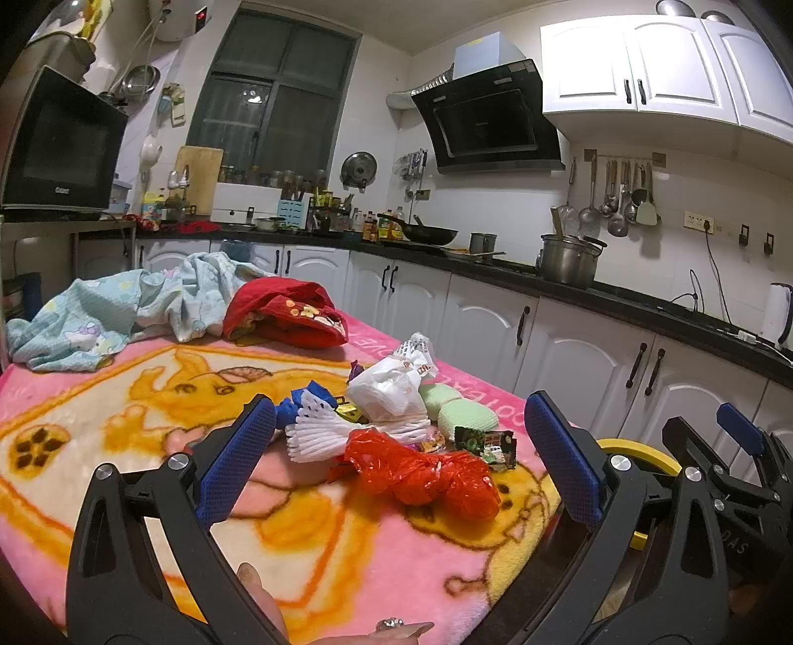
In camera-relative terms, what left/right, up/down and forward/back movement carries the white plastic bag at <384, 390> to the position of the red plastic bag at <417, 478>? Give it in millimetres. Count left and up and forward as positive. [-28, -58, -65]
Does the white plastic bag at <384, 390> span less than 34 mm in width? no
